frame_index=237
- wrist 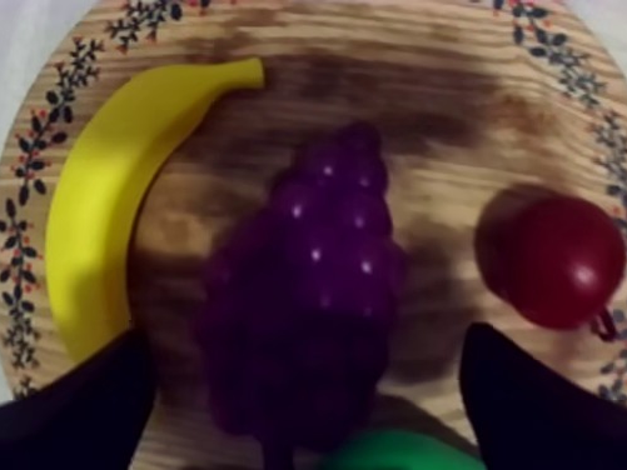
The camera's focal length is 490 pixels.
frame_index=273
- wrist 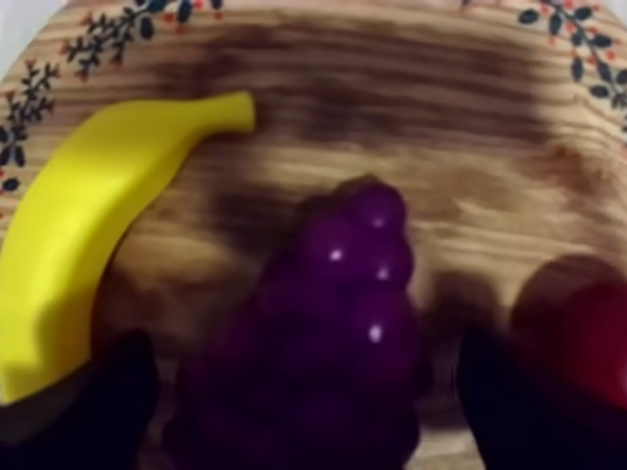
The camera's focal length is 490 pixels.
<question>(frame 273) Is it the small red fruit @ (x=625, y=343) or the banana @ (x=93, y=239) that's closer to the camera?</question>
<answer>It's the small red fruit.</answer>
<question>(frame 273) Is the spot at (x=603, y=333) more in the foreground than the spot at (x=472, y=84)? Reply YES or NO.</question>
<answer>YES</answer>
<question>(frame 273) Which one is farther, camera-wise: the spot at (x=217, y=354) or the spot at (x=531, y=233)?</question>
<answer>The spot at (x=531, y=233) is more distant.</answer>
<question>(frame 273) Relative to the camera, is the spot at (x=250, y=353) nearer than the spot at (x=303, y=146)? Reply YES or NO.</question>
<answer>YES</answer>
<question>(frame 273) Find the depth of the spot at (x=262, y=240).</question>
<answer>I'd estimate 148 mm.</answer>
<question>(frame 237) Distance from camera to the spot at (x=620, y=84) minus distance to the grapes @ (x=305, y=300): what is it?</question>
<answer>It's 25 mm farther away.</answer>
